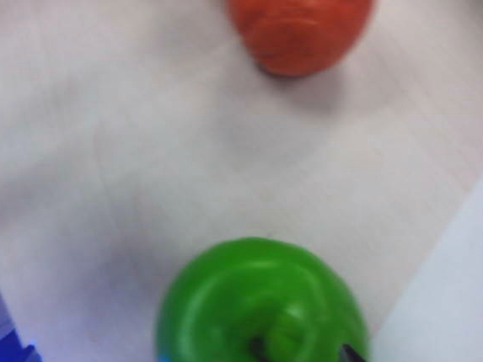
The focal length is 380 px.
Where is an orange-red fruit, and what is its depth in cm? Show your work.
Location: (295, 37)
Edge pixels: (243, 37), (357, 37)
Size in pixels = 357 - 243 = 114 px
Physical size ~ 5.5 cm
Depth = focal length * physical size / size in pixels = 380 * 5.5 / 114 = 18.3 cm
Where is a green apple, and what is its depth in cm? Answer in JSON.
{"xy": [257, 316], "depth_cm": 12.8}
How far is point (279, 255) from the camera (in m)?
0.14
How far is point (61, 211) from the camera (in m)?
0.21
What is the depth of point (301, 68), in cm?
19.7
